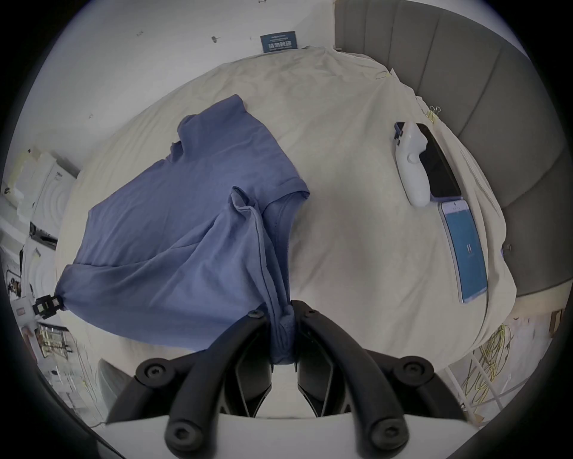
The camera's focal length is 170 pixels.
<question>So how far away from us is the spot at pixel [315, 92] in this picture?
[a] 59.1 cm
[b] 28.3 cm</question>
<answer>[b]</answer>
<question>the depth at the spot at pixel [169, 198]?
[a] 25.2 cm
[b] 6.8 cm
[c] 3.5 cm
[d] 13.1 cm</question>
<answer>[a]</answer>
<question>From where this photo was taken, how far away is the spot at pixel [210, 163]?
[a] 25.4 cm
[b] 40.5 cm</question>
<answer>[a]</answer>
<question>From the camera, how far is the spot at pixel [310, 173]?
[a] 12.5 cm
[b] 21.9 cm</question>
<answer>[b]</answer>
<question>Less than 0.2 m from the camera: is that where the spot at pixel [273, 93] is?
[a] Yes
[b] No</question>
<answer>[b]</answer>
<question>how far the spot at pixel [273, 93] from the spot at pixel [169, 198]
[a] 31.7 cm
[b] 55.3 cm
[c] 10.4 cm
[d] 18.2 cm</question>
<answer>[a]</answer>
